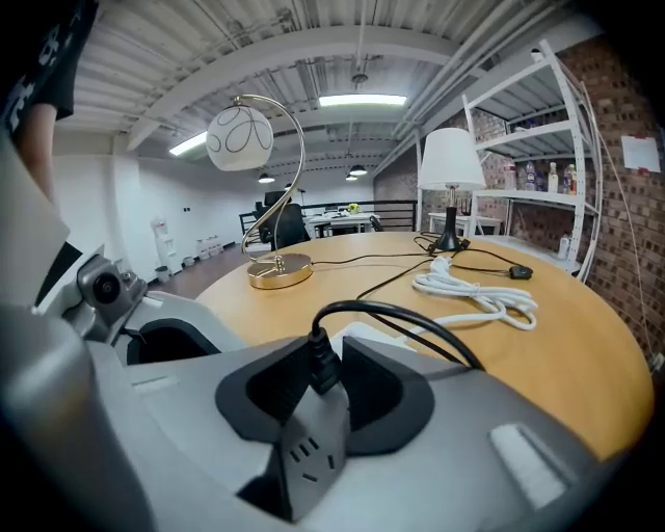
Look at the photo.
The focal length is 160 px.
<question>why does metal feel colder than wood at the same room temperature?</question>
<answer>metal conducts heat away from your skin faster than wood does.</answer>
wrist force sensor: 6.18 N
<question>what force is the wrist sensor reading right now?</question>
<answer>6.18 N</answer>
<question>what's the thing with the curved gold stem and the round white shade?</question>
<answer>a table lamp</answer>
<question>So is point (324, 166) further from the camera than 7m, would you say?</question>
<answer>no</answer>
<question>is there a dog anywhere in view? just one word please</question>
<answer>no</answer>
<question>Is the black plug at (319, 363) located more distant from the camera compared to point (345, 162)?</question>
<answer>no</answer>
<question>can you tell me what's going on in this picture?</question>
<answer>a robot's gripper holds a grey power strip end with a black plug in it over a round wooden table with two lamps and some cables, in a large workshop-like room.</answer>
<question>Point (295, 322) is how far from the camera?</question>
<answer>about 0.198m</answer>
